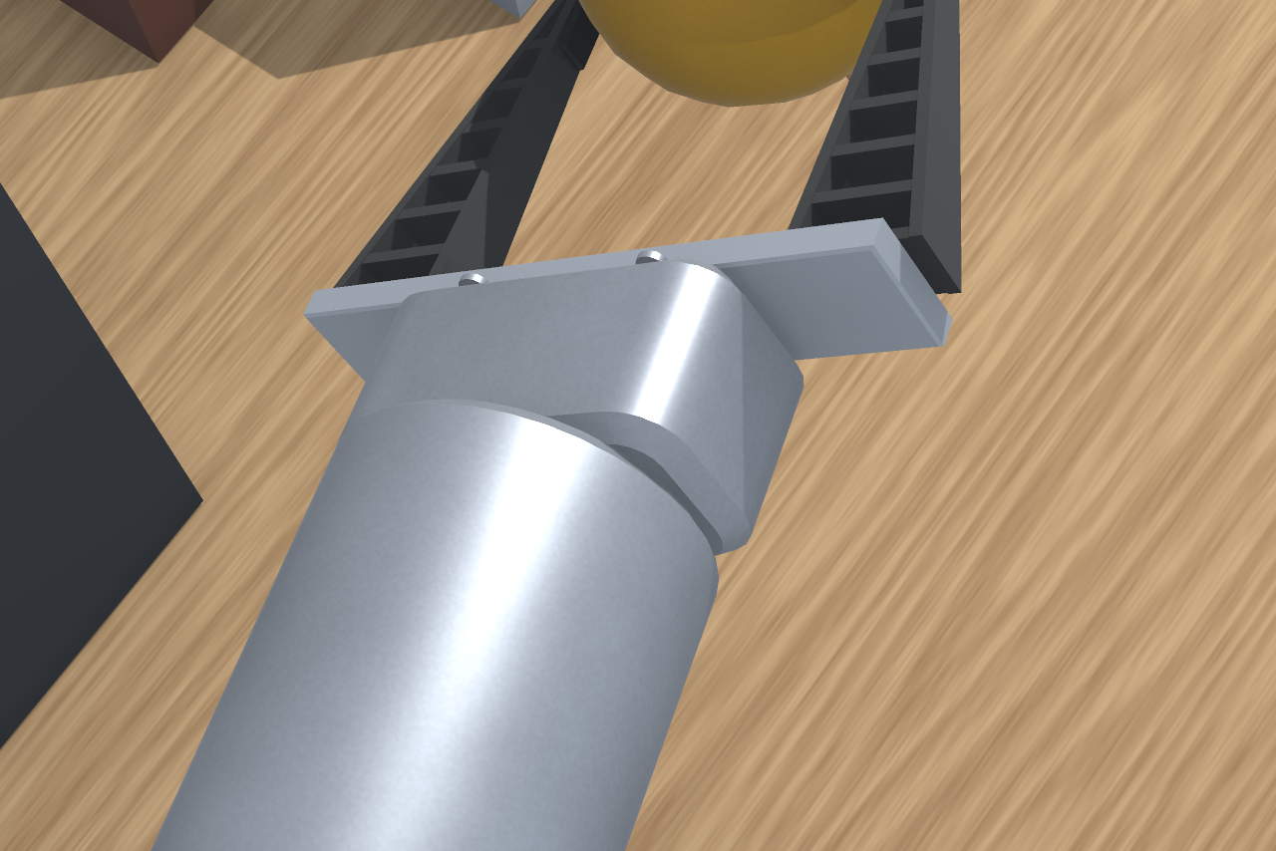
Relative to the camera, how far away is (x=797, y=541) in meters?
1.499

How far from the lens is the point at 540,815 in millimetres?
353

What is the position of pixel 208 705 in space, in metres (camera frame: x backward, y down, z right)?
(-1.491, 0.153, -0.234)

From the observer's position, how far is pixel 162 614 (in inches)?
59.58

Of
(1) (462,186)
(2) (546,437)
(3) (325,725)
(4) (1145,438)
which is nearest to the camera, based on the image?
(3) (325,725)

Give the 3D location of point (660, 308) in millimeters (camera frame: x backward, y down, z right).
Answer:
(-389, -17, 3)

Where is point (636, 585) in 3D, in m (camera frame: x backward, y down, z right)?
(-0.373, 0.022, 0.000)

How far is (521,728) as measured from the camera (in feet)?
1.166

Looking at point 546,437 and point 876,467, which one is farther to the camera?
point 876,467

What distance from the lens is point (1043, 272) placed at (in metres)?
1.549

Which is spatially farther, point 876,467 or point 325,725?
point 876,467

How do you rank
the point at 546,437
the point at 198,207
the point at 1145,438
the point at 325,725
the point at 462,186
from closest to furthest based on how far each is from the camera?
the point at 325,725, the point at 546,437, the point at 462,186, the point at 1145,438, the point at 198,207

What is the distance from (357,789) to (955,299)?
1.226 meters

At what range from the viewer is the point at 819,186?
15.98 inches

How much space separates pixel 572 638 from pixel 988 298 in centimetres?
120.4

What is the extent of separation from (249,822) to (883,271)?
11.7 centimetres

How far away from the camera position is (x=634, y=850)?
1440mm

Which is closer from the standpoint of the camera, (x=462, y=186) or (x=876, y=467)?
(x=462, y=186)

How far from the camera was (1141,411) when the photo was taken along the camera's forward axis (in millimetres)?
1512

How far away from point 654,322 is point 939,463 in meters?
1.135

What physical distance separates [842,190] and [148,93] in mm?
1294

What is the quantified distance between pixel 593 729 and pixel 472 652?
2.0cm

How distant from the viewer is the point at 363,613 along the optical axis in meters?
0.361
